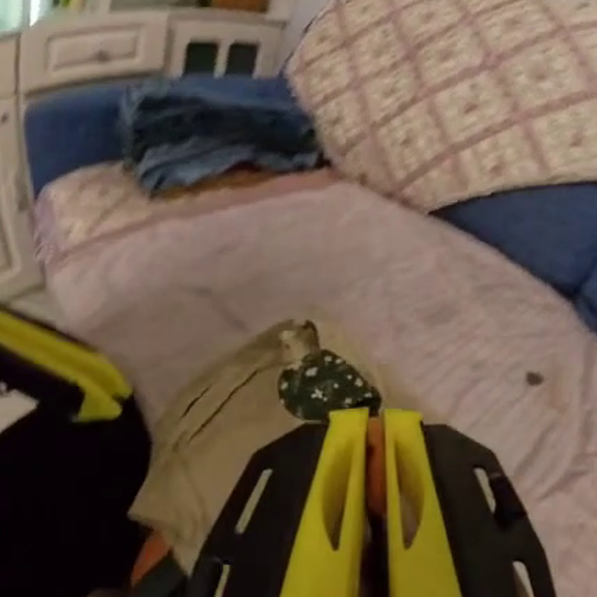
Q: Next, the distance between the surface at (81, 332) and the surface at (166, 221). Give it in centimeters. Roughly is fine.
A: 36 centimeters
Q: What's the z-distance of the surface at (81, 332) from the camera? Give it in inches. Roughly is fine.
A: 23 inches
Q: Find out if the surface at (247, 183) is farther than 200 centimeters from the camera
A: no
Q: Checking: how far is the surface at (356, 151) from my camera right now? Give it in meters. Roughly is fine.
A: 1.10 meters
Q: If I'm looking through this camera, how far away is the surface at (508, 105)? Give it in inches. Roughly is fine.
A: 31 inches
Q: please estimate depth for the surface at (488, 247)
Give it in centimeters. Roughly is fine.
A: 87 centimeters
